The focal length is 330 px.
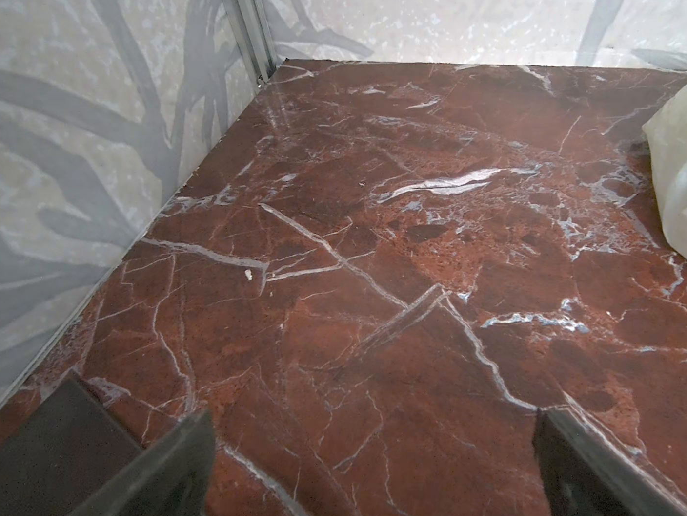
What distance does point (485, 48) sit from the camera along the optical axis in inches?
13.87

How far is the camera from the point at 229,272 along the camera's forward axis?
0.747ft

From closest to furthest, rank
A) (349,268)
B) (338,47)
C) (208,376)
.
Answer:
(208,376), (349,268), (338,47)

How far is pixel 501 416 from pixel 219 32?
0.447 meters

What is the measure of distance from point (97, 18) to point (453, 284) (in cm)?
33.4

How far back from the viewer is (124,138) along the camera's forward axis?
30.8 centimetres

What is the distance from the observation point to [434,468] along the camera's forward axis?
146 mm

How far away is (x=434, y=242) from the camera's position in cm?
21.5

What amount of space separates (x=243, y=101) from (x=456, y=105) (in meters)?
0.280

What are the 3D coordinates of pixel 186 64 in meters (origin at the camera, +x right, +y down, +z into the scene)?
(-0.163, -0.191, 0.352)

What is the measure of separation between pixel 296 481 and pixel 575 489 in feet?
0.379

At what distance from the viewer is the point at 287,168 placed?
0.926 ft

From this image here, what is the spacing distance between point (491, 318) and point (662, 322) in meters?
0.089

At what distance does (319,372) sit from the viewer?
7.05 inches

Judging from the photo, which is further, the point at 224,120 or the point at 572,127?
the point at 224,120

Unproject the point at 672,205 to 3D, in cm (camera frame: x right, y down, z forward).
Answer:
(19.6, -2.9, 17.6)

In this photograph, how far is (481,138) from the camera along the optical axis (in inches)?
10.54

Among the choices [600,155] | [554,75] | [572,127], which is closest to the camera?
[600,155]

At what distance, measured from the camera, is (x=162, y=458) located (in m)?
0.083

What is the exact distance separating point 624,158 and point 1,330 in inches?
18.43

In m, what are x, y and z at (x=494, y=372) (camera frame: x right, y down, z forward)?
(0.077, 0.054, 0.163)

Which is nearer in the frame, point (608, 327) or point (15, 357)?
point (608, 327)

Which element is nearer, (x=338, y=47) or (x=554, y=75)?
(x=554, y=75)
